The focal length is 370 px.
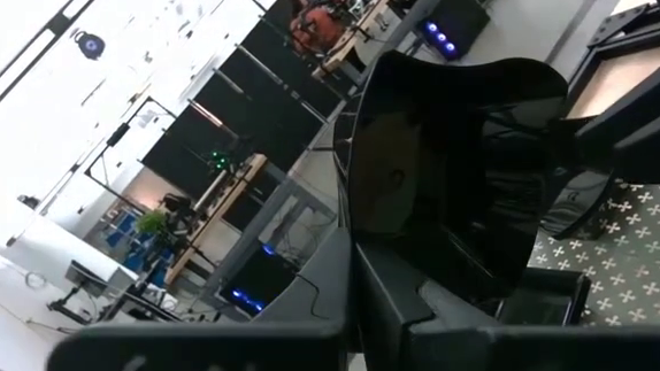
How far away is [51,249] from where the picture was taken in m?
4.416

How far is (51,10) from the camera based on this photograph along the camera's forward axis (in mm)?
2263

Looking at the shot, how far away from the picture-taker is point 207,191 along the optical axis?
306.3 centimetres

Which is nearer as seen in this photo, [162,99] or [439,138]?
[439,138]

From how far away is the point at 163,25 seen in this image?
400.4 centimetres

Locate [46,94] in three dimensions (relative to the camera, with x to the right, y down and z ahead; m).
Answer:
(-3.011, -0.966, 3.841)

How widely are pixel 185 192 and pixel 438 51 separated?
313.0 centimetres

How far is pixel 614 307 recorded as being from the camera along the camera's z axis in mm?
206

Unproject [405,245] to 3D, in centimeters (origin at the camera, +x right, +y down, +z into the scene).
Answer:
(2.6, 2.1, 13.1)

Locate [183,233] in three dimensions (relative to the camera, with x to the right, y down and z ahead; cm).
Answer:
(-123.6, 40.6, 310.0)

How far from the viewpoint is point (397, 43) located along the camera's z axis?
3.347 meters

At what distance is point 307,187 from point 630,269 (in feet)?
9.948

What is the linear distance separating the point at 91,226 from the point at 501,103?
5385 mm

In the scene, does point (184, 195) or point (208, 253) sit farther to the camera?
point (184, 195)

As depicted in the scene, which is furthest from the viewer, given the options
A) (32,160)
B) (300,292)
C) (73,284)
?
(32,160)

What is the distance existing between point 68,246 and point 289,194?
330.2cm

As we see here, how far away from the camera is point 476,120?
13.8cm

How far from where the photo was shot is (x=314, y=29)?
138.77 inches

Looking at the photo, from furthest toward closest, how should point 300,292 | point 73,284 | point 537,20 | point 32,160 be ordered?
point 32,160, point 73,284, point 537,20, point 300,292

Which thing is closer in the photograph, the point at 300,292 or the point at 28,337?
the point at 300,292

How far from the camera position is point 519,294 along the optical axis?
0.238 metres

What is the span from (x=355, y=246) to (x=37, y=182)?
5291 mm

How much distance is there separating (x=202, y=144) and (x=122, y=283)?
1741 mm
